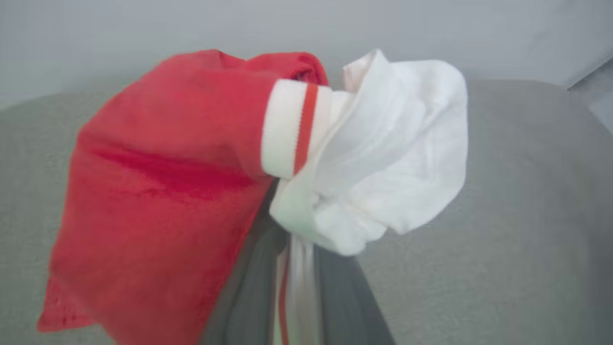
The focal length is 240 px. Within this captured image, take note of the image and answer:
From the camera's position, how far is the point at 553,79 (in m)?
0.65

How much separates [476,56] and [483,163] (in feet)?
1.27

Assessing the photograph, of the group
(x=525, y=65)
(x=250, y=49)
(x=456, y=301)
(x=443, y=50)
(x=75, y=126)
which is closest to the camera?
(x=456, y=301)

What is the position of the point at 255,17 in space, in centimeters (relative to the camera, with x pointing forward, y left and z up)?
(40.2, 8.6, 26.0)

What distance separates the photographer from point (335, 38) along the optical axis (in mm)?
457

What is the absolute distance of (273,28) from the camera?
422 mm

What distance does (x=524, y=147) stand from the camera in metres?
0.34

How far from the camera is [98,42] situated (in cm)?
40.0

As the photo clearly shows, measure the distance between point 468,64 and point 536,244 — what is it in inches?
18.66

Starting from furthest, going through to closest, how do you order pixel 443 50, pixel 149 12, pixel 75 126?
pixel 443 50, pixel 149 12, pixel 75 126

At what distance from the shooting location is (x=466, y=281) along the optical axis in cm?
22.9

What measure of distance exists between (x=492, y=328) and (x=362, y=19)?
0.49m

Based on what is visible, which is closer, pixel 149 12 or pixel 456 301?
pixel 456 301

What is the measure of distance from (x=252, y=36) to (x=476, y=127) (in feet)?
1.35

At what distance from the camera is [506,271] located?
24.1 cm

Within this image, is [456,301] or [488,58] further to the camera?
[488,58]

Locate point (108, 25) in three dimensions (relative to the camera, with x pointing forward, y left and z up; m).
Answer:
(0.376, 0.332, 0.239)

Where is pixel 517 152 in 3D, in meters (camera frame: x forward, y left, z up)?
(0.333, -0.316, 0.020)

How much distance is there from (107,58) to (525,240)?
72.0 centimetres

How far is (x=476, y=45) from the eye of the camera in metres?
0.51

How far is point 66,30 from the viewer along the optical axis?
1.217ft

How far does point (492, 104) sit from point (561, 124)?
15.3cm

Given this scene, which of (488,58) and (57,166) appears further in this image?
(488,58)
